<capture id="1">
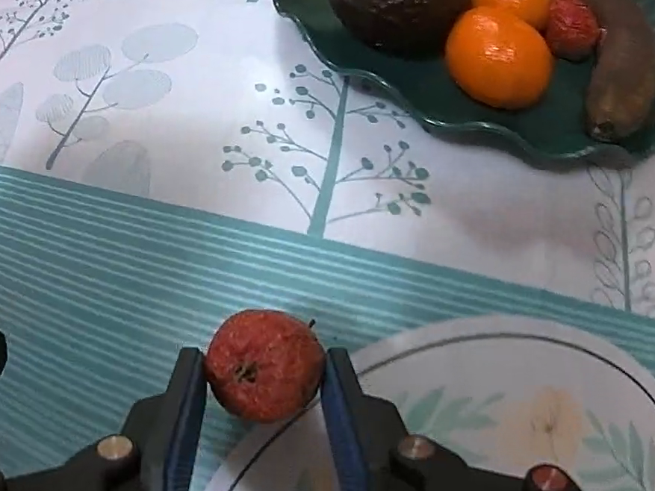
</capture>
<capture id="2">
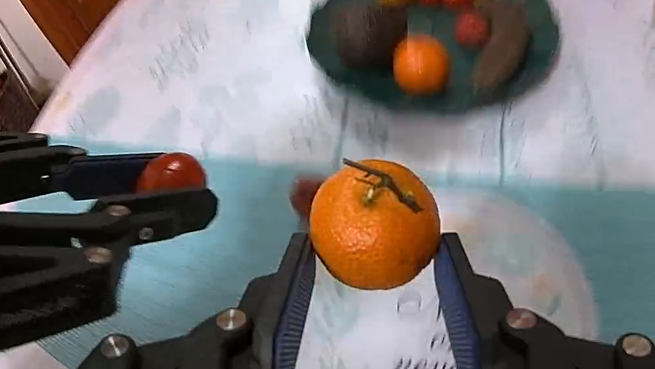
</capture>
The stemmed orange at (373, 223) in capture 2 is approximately 40 millimeters in width.
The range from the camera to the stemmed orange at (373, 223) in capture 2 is 111 millimeters.
